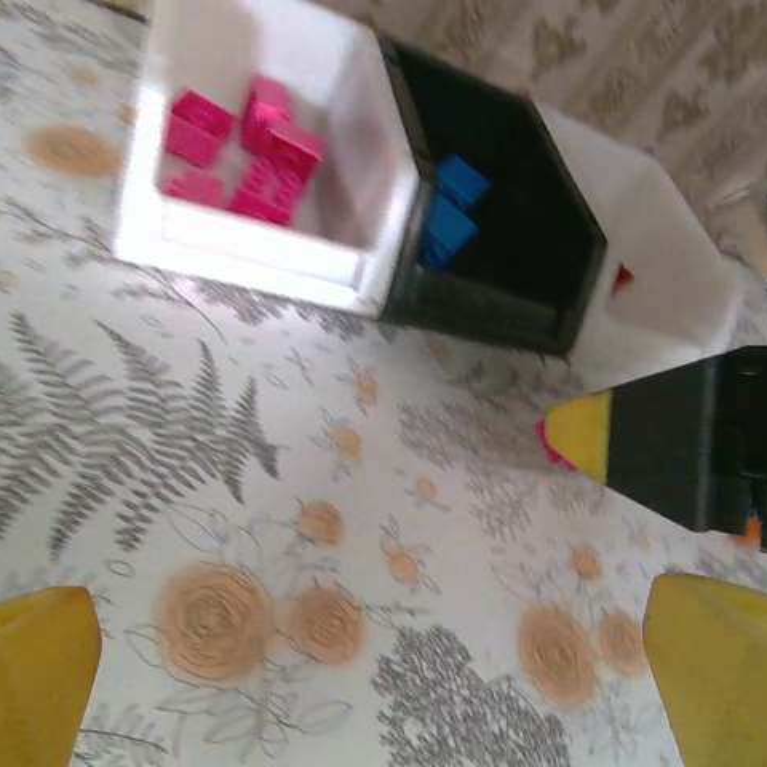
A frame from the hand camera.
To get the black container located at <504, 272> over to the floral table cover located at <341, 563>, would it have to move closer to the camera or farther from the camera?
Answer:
Closer.
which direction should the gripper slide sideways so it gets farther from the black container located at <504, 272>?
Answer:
Left.
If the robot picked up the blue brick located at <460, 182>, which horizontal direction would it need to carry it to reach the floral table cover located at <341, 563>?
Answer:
Left.
